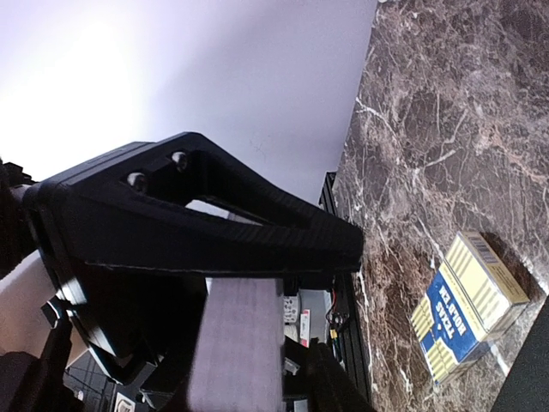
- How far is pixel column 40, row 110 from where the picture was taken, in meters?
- Around 0.473 meters
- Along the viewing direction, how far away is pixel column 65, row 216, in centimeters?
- Around 6.5 centimeters
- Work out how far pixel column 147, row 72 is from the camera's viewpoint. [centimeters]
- Around 44.7 centimeters
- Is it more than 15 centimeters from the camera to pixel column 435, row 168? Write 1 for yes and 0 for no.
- 1
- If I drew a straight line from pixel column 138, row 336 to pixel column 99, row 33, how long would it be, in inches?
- Around 20.1 inches
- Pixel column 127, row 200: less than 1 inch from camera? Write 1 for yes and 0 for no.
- 0
